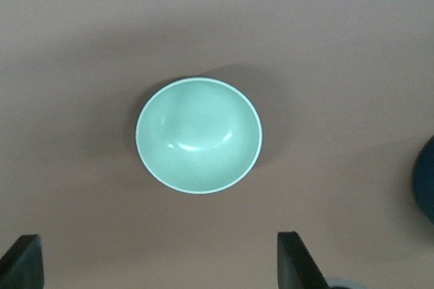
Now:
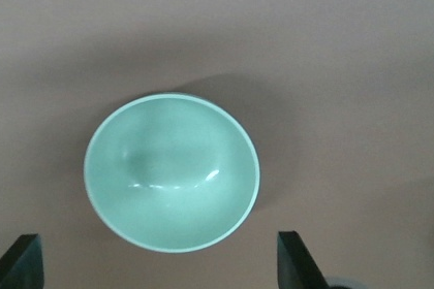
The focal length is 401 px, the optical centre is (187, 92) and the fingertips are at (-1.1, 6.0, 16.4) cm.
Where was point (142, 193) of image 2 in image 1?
[173, 150]
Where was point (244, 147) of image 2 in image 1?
[251, 117]
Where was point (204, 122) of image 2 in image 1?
[220, 98]
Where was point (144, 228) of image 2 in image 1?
[175, 175]
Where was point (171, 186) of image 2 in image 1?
[195, 146]
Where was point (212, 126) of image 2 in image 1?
[226, 101]
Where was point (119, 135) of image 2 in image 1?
[159, 109]
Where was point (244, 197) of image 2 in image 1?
[250, 154]
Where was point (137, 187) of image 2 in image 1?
[171, 147]
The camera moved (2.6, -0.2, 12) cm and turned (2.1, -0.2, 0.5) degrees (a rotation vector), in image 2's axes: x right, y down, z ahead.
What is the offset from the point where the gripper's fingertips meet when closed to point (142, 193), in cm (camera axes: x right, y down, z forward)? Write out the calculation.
Same point in image 1: (173, 150)
Lens distortion: small
Corrected for the turn = (173, 150) rotated by (-2.1, 0.2, -0.5) degrees = (175, 165)
Disparity in x = 175 - 142 = 33 px
Pixels from centre = 175 - 187 = -12 px
Depth = (focal length · move right - pixels from centre · move ahead) / disparity = (401 · 2.6 - (-12) · 12) / 33 = (1042.6 - (-144)) / 33 = 1186.6 / 33 = 36.0 cm
Right of the camera = (x - centre x) · depth / focal length = (142 - 187) · 36.0 / 401 = -4.0 cm
Down from the camera = (y - centre y) · depth / focal length = (193 - 92) · 36.0 / 401 = 9.1 cm
From the fingertips = (right, down, depth) - fingertips = (-4.0, 9.1, 36.0) - (-1.1, 6.0, 16.4) = (-2.9, 3.1, 19.6) cm
Between the fingers? no
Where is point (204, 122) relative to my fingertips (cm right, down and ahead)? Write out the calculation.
Same point in image 1: (220, 98)
Lens distortion: small
Corrected for the turn = (220, 98) rotated by (-2.1, 0.2, -0.5) degrees = (222, 112)
Disparity in x = 222 - 204 = 18 px
Pixels from centre = 222 - 187 = 35 px
Depth = (focal length · move right - pixels from centre · move ahead) / disparity = (401 · 2.6 - 35 · 12) / 18 = (1042.6 - 420) / 18 = 622.6 / 18 = 34.6 cm
Right of the camera = (x - centre x) · depth / focal length = (204 - 187) · 34.6 / 401 = 1.5 cm
Down from the camera = (y - centre y) · depth / focal length = (122 - 92) · 34.6 / 401 = 2.6 cm
From the fingertips = (right, down, depth) - fingertips = (1.5, 2.6, 34.6) - (-1.1, 6.0, 16.4) = (2.6, -3.4, 18.2) cm
Between the fingers? no
